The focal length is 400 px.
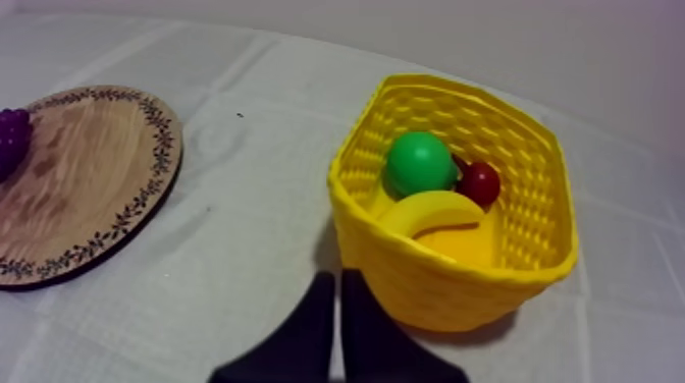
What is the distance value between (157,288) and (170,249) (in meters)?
0.040

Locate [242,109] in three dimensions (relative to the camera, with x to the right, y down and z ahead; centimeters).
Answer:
(-13.4, -10.1, 45.7)

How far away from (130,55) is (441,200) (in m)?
0.509

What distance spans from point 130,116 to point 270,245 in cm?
24.8

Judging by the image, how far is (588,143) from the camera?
564 millimetres

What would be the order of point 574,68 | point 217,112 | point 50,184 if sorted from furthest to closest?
point 574,68, point 217,112, point 50,184

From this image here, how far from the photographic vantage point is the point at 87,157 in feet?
1.168

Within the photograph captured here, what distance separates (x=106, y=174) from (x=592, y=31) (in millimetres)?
724

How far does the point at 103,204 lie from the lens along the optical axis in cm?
31.5

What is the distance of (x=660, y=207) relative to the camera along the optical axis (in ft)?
1.582

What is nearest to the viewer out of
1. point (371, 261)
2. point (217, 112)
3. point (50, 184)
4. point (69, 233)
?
point (371, 261)

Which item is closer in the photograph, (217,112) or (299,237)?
(299,237)

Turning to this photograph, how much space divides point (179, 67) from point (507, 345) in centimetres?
53.1

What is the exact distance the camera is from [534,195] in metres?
0.346

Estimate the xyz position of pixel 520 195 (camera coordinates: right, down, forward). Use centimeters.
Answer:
(16.5, 0.2, 36.9)

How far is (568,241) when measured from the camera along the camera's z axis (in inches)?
9.93

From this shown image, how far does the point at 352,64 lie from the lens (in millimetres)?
586

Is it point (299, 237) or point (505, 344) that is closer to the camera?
point (505, 344)

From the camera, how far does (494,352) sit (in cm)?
28.7

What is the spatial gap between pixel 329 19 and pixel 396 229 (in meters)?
0.441

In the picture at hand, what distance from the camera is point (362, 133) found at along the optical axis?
31.6cm

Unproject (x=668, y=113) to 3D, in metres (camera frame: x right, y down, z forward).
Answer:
(0.609, -0.155, 0.579)
